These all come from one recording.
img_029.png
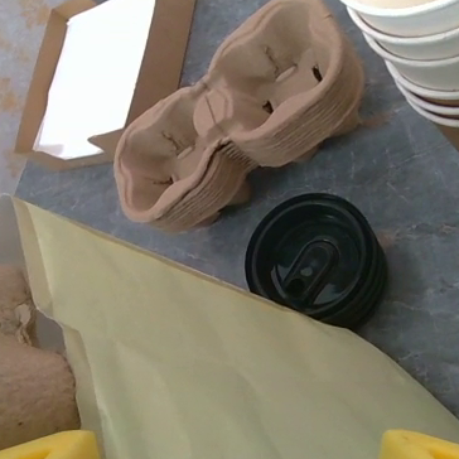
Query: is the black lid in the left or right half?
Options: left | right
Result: right
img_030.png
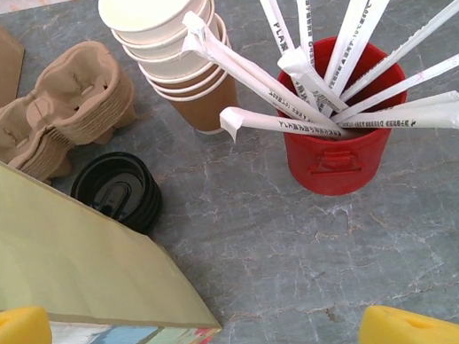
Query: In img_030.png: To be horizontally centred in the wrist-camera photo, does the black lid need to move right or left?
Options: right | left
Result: right
